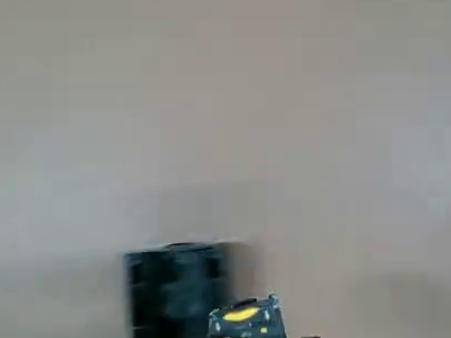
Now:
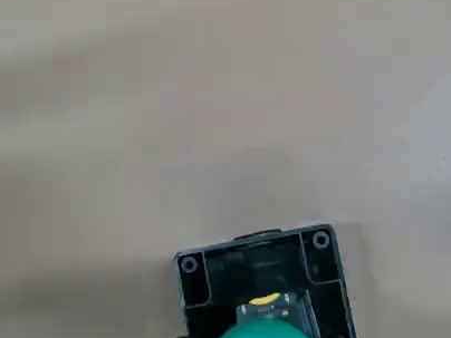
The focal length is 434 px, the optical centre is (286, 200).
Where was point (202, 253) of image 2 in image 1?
[143, 253]
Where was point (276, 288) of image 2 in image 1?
[189, 279]
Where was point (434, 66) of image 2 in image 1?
[310, 146]
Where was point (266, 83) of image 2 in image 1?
[202, 144]
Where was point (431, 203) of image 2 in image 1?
[298, 234]
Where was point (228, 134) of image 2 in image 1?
[173, 175]
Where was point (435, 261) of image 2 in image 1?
[297, 271]
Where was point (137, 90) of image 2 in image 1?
[116, 139]
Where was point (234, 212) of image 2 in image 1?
[173, 227]
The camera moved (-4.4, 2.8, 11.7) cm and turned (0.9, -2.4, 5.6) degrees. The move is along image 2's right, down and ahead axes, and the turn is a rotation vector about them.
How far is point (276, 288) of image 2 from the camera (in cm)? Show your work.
Match in image 1: (189, 279)
Lens distortion: small
With the camera's turn undone = (189, 279) rotated by (-0.9, 2.4, -5.6) degrees = (216, 294)
Disparity in x = 216 - 276 = -60 px
Pixels from centre = 216 - 286 = -70 px
Depth = (focal length * move right - pixels from centre * move ahead) / disparity = (434 * (-4.4) - (-70) * 11.7) / (-60) = (-1909.6 - (-819)) / (-60) = -1090.6 / (-60) = 18.2 cm
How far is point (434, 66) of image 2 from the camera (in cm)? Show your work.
Match in image 1: (310, 146)
Lens distortion: small
With the camera's turn undone = (310, 146) rotated by (-0.9, 2.4, -5.6) degrees = (323, 150)
Disparity in x = 323 - 434 = -111 px
Pixels from centre = 323 - 286 = 37 px
Depth = (focal length * move right - pixels from centre * move ahead) / disparity = (434 * (-4.4) - 37 * 11.7) / (-111) = (-1909.6 - 432.9) / (-111) = -2342.5 / (-111) = 21.1 cm
